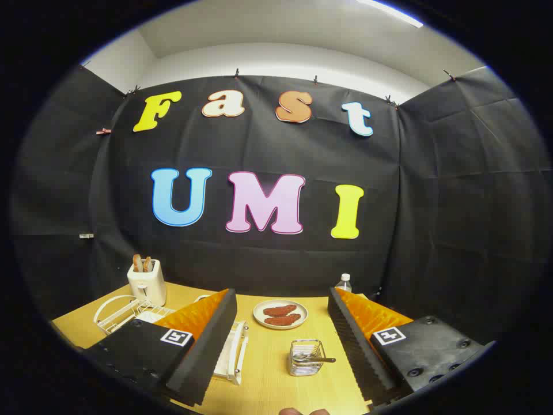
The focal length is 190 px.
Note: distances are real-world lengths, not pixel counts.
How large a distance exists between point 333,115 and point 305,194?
554mm

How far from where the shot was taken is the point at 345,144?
2.934 feet

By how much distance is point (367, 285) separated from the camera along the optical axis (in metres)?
0.895

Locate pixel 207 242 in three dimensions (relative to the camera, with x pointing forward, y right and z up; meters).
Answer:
(0.794, -0.313, -0.179)

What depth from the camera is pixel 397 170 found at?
0.928 metres

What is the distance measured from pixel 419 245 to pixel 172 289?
122.9 cm

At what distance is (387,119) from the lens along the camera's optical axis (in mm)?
939

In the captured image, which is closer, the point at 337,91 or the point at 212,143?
the point at 212,143

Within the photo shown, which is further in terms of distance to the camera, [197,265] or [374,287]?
[374,287]

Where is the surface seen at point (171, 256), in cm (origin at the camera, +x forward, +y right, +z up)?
(77.3, -50.2, -25.8)

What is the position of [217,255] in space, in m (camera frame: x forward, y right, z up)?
(0.797, -0.268, -0.242)

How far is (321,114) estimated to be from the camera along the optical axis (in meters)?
0.890

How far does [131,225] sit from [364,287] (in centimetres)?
131.4

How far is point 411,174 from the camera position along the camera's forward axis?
33.78 inches

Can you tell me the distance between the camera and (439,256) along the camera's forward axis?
613mm

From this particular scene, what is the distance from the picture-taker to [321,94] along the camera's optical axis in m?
0.901

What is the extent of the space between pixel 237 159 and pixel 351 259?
2.579 ft

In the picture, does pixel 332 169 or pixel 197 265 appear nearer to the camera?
pixel 197 265

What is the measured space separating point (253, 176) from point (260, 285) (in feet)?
1.885

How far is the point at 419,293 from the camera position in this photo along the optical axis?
657mm

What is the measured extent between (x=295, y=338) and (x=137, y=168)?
109.7 cm
